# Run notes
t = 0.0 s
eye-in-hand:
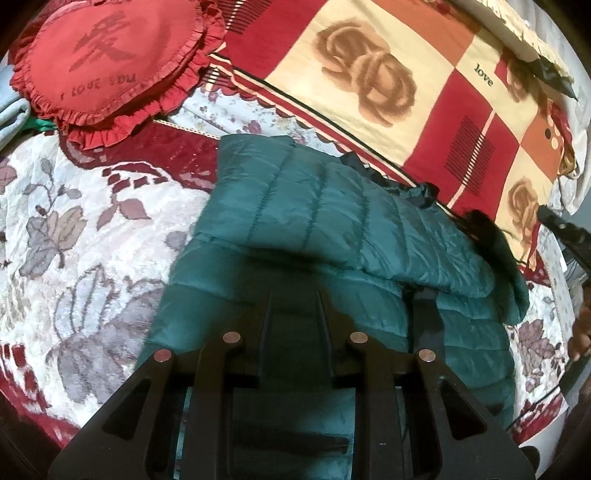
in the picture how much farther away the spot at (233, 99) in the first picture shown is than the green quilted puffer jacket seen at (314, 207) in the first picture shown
10.5 centimetres
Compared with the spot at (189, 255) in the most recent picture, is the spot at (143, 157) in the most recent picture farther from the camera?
yep
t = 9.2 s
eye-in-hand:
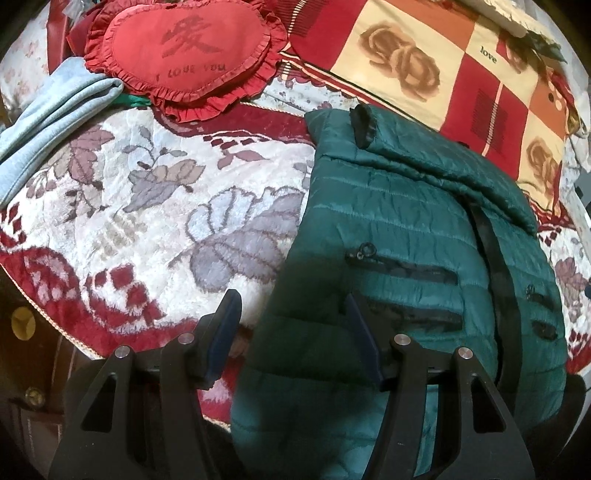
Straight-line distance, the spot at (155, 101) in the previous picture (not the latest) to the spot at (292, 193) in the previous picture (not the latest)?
31.7 centimetres
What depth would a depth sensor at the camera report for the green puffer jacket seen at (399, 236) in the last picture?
19.4 centimetres
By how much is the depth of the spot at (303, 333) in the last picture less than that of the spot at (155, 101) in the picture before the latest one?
13.8 centimetres
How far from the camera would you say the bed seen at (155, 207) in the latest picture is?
24.4 centimetres
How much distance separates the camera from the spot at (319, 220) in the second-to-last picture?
20.0 centimetres
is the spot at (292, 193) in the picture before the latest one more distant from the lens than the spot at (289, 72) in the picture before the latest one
nope
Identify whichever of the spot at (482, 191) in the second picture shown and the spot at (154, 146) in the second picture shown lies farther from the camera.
the spot at (154, 146) in the second picture shown
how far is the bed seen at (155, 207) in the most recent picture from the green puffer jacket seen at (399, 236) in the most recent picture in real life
27.6 centimetres
